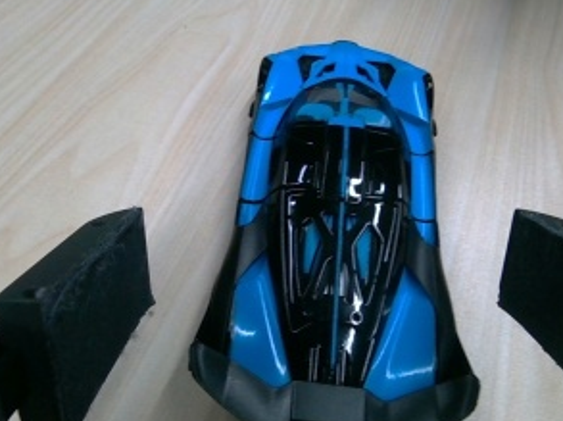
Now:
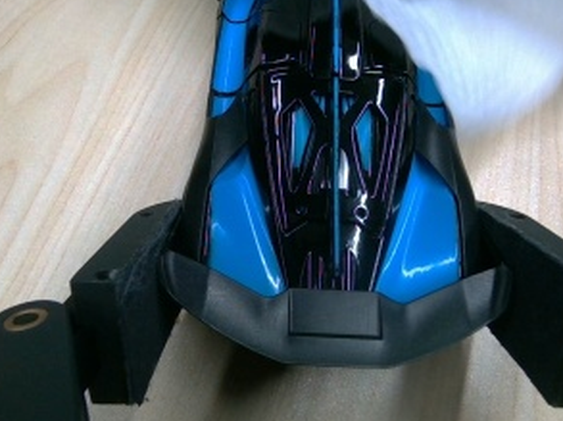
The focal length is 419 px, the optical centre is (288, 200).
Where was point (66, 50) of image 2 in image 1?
[122, 135]
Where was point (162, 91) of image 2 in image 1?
[198, 175]
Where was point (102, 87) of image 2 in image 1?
[149, 168]
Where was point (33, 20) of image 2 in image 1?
[97, 106]
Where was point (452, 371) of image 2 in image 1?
out of view
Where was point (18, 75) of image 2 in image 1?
[81, 154]
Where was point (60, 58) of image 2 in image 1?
[116, 141]
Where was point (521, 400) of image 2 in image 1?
out of view
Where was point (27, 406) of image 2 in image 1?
on the gripper
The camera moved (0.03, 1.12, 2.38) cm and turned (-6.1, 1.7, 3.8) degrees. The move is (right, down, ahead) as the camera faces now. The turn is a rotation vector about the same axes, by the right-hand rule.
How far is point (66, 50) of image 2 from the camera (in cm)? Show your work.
Match in image 1: (122, 135)
Lens distortion: small
Corrected for the turn = (122, 135) rotated by (6.1, -1.7, -3.8) degrees = (98, 99)
Shift in y = 99 - 50 = 49 px
Pixels from centre = 99 - 200 = -101 px
Depth = (focal length * move down - pixels from centre * move ahead) / shift = (419 * 1.12 - (-101) * 2.38) / 49 = (469.28 - (-240.38)) / 49 = 709.66 / 49 = 14.5 cm
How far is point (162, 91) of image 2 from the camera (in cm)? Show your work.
Match in image 1: (198, 175)
Lens distortion: small
Corrected for the turn = (198, 175) rotated by (6.1, -1.7, -3.8) degrees = (181, 136)
Shift in y = 136 - 91 = 45 px
Pixels from centre = 136 - 200 = -64 px
Depth = (focal length * move down - pixels from centre * move ahead) / shift = (419 * 1.12 - (-64) * 2.38) / 45 = (469.28 - (-152.32)) / 45 = 621.6 / 45 = 13.8 cm
